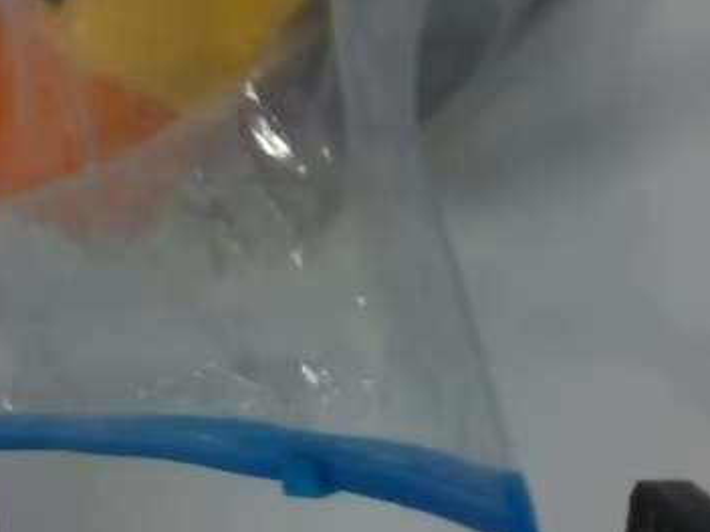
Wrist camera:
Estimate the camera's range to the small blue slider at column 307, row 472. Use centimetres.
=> Its depth is about 19 cm.
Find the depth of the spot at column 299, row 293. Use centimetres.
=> Roughly 32 cm from the viewpoint.
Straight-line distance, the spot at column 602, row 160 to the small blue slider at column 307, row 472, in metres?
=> Straight line: 0.10 m.
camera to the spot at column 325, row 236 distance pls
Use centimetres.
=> Around 31 cm.
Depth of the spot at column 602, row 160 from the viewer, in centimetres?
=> Close to 26 cm.
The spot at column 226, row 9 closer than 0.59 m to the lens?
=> Yes.
